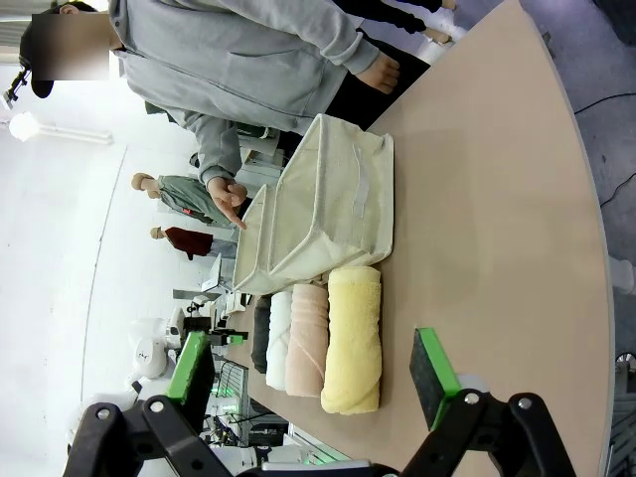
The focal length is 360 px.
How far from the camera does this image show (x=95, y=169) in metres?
4.720

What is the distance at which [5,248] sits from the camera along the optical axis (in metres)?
3.661

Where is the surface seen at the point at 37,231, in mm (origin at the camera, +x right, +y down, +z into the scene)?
(-3965, -202, 3998)

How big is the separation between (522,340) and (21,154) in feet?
20.916

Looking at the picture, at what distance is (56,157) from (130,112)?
145.5 cm

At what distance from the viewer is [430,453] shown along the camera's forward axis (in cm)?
7.3

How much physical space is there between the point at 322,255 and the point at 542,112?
0.363m

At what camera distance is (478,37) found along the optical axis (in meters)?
0.406

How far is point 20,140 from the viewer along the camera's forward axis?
13.679 feet

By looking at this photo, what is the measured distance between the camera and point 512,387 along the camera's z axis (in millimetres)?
288

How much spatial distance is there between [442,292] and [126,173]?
5.606m

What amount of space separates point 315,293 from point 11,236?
5317 millimetres

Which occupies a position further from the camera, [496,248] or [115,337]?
[115,337]

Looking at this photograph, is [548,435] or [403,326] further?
[403,326]

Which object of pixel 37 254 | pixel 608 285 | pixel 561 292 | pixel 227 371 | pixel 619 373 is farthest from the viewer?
pixel 37 254

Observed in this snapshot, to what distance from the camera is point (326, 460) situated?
87.6 cm

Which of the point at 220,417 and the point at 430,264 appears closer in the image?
the point at 430,264

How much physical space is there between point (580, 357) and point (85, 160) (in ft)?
19.769

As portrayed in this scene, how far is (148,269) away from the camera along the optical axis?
4600 millimetres

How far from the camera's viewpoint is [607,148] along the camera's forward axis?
87.2 cm

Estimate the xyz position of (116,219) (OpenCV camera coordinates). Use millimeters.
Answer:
(-2906, -378, 4642)

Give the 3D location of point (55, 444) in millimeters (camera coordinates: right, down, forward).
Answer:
(-3327, 2515, 3166)

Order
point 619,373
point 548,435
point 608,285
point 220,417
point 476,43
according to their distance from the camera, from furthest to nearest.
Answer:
point 220,417 → point 619,373 → point 476,43 → point 608,285 → point 548,435
